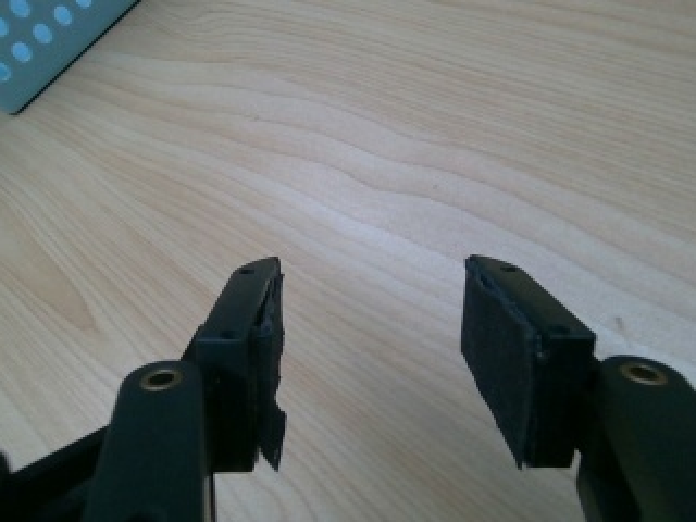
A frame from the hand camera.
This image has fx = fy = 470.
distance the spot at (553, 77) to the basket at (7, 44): 0.263m
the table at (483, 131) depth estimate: 0.188m
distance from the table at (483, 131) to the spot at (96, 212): 0.171m
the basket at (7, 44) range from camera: 0.234m
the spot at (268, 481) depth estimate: 0.143m
